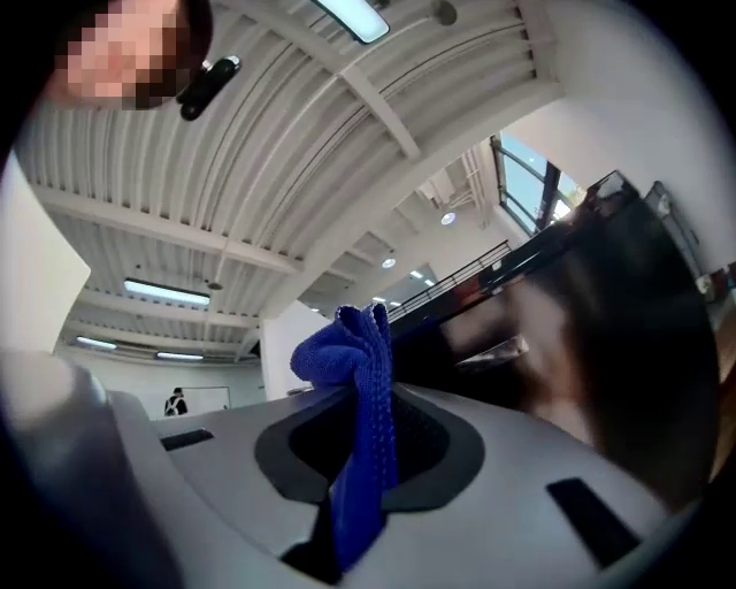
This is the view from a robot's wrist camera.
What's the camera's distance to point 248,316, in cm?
It's roughly 285.4 centimeters from the lens.
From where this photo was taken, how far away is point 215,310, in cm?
235.4 centimeters, roughly.
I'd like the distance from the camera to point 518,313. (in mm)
Roughly 92 millimeters.
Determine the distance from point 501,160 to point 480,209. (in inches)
It's about 72.0 inches.
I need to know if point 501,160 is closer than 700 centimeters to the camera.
yes
